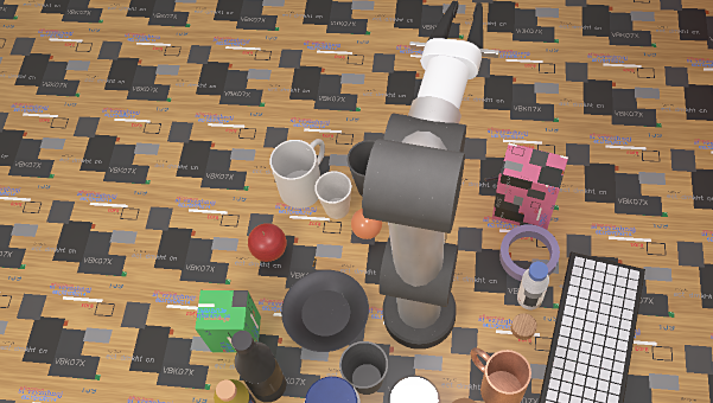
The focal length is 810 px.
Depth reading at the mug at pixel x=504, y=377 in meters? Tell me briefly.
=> Close to 1.34 meters.
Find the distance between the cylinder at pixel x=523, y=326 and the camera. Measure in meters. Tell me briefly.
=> Around 1.36 meters.
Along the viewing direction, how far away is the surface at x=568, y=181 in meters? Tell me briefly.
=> About 1.51 meters from the camera.
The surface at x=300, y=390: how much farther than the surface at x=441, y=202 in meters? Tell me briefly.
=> Something like 0.45 meters.
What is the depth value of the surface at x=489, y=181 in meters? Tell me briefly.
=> Around 1.52 meters.
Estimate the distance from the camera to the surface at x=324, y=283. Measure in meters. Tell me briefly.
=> Close to 1.44 meters.
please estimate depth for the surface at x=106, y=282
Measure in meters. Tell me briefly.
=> 1.48 meters.
